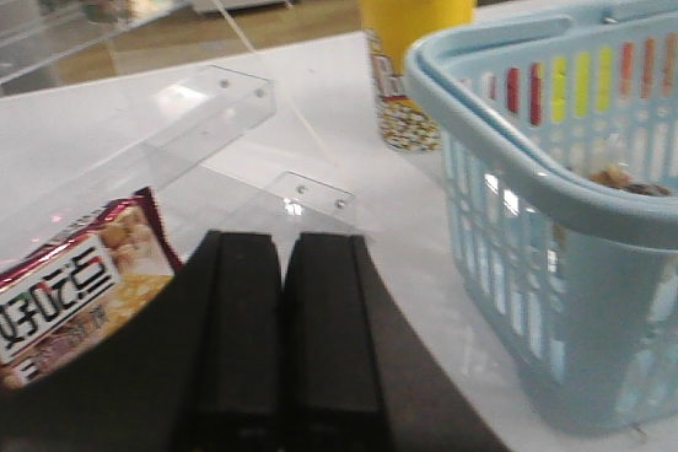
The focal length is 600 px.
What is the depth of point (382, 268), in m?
0.497
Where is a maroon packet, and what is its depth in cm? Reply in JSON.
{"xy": [30, 319], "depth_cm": 34.0}
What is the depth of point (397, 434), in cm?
6.7
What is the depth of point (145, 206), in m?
0.401
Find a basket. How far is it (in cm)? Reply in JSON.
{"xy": [539, 98], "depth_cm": 45.3}
